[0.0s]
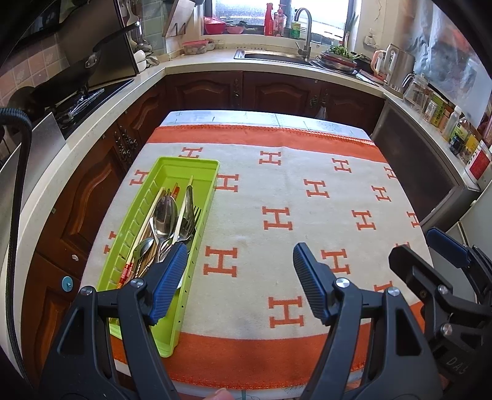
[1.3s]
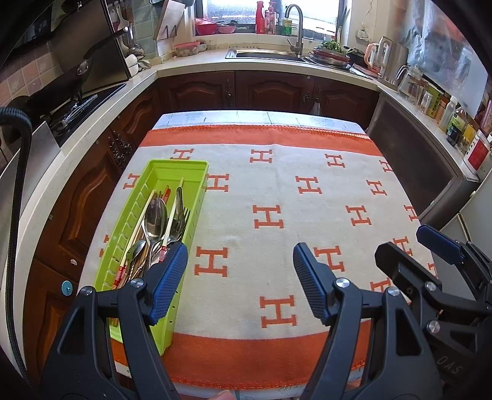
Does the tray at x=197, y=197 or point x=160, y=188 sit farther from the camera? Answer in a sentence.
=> Point x=160, y=188 is more distant.
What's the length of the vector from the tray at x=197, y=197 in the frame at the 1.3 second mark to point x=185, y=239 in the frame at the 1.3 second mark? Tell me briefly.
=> Just about 0.066 m.
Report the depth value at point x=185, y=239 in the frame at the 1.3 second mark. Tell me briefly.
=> Around 0.226 m.
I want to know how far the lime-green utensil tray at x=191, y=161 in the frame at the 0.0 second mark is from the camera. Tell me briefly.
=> Approximately 0.324 m.
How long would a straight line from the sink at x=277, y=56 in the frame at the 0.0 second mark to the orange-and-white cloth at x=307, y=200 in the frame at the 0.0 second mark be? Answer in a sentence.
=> My estimate is 0.999 m.
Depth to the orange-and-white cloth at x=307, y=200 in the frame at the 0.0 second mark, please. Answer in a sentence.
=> The orange-and-white cloth at x=307, y=200 in the frame at the 0.0 second mark sits about 0.329 m away.
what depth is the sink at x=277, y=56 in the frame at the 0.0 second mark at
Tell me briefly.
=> Approximately 0.894 m.
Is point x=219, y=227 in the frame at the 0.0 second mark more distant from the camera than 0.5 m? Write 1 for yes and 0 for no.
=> 0
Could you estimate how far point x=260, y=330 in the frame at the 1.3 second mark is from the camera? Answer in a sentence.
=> The depth is 0.191 m.
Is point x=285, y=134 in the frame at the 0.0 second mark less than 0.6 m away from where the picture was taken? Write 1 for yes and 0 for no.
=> 1
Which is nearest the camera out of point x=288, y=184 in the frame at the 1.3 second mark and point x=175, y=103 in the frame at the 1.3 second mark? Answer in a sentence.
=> It's point x=288, y=184 in the frame at the 1.3 second mark.
